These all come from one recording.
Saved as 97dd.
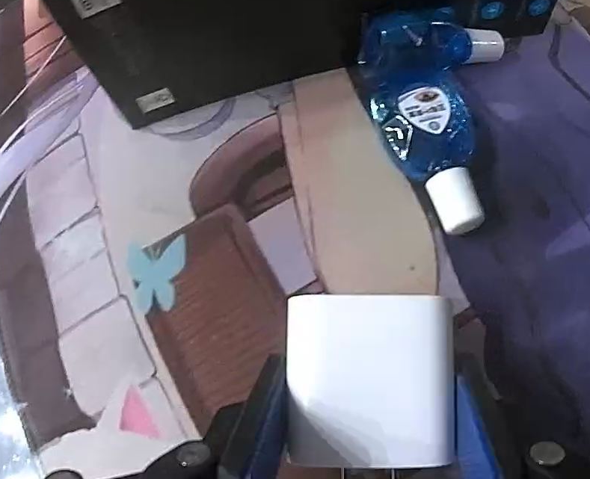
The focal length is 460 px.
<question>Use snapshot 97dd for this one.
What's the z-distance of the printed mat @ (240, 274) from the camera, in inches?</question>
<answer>5.7</answer>
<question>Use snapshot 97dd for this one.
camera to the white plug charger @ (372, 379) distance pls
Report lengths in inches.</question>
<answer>4.0</answer>
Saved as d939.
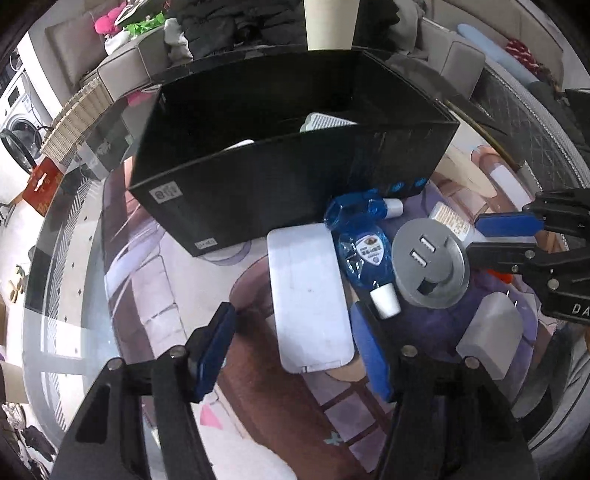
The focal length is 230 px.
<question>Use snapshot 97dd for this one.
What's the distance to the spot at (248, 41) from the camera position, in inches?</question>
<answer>5.5</answer>
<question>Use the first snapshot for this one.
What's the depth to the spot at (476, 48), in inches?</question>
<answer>5.9</answer>
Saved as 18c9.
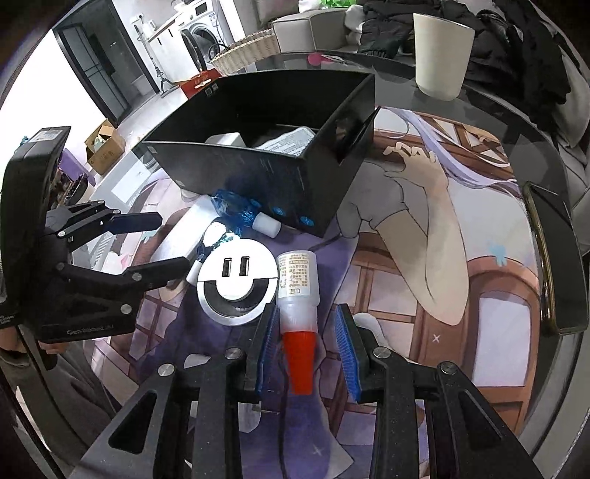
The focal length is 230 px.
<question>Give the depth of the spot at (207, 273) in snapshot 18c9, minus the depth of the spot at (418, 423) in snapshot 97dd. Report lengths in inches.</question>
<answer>1.8</answer>
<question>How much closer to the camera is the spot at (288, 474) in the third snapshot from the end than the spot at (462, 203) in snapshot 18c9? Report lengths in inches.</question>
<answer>1.1</answer>
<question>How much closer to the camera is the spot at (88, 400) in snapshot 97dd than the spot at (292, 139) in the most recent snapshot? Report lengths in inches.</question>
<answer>1.7</answer>
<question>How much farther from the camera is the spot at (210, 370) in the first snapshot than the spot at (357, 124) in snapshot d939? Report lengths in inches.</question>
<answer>1.9</answer>
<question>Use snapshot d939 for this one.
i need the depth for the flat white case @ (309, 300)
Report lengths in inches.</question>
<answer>4.9</answer>
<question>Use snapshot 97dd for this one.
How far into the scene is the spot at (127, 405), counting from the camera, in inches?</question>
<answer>5.4</answer>
